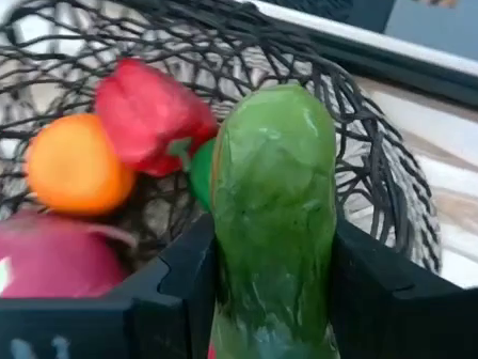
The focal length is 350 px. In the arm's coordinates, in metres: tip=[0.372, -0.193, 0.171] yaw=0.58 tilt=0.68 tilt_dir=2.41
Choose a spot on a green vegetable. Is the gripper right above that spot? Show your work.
Green vegetable: at (273, 157)
Going straight down, the gripper lands at: (261, 227)
Error right in the image ≈ 0.007 m
Error up in the image ≈ 0.011 m
Image right, in the arm's axes = (cos(yaw), sin(yaw)) = (cos(0.58), sin(0.58)) = (0.836, 0.548)
Image up, in the arm's axes = (-sin(yaw), cos(yaw)) = (-0.548, 0.836)
Move = error right × image right + error up × image up = 0.007 × (0.836, 0.548) + 0.011 × (-0.548, 0.836) = (0.000, 0.013) m
Goal = tip + move = (0.372, -0.193) + (0.000, 0.013) = (0.372, -0.180) m
Length of the move = √(0.000² + 0.013²) = 0.013 m
Lined up (within 0.02 m)? 0.013 < 0.02, so yes
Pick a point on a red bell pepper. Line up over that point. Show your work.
Red bell pepper: at (157, 119)
Going straight down, the gripper lands at: (261, 227)
Error right in the image ≈ -0.077 m
Error up in the image ≈ 0.084 m
Image right, in the arm's axes = (cos(yaw), sin(yaw)) = (cos(0.58), sin(0.58)) = (0.836, 0.548)
Image up, in the arm's axes = (-sin(yaw), cos(yaw)) = (-0.548, 0.836)
Move = error right × image right + error up × image up = -0.077 × (0.836, 0.548) + 0.084 × (-0.548, 0.836) = (-0.110, 0.028) m
Goal = tip + move = (0.372, -0.193) + (-0.110, 0.028) = (0.262, -0.165) m
Length of the move = √((-0.110)² + 0.028²) = 0.114 m
Lined up to begin with (within 0.02 m)? 0.114 ≥ 0.02, so no
